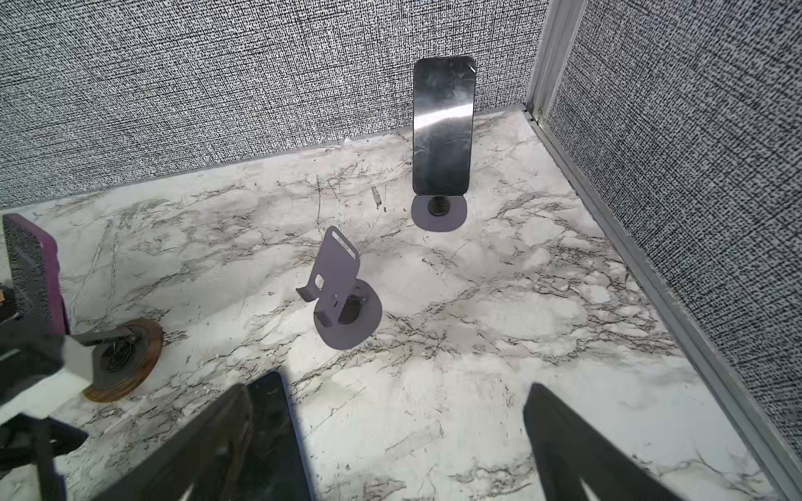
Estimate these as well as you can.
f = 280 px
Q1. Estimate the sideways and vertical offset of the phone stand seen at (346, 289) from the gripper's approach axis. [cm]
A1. left by 4.6 / down by 7.6

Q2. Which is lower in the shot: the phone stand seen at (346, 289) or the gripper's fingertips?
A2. the gripper's fingertips

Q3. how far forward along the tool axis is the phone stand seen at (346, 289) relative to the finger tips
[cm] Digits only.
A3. 16.9

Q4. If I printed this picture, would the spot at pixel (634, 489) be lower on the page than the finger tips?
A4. yes

